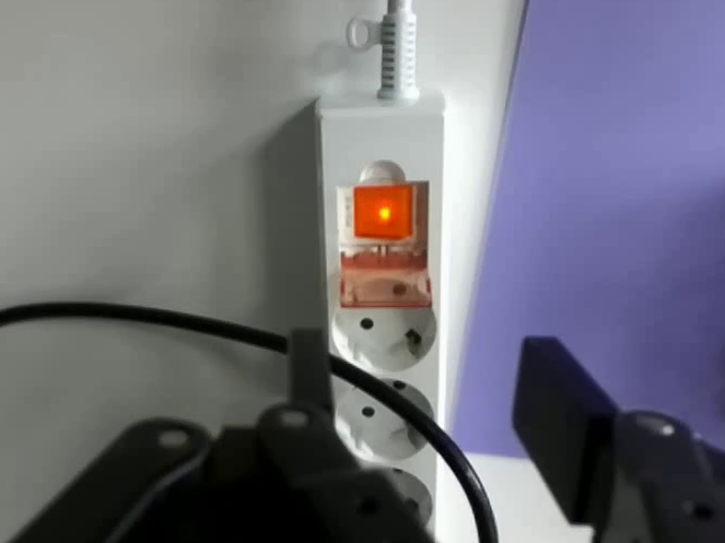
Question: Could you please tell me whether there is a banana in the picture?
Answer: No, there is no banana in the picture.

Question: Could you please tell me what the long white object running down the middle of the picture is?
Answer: It is a white power strip with round sockets.

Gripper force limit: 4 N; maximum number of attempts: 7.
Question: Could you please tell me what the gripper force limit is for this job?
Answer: The gripper force limit is 4 N.

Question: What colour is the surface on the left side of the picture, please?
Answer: Plain white or light grey

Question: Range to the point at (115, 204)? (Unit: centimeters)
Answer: 33.9

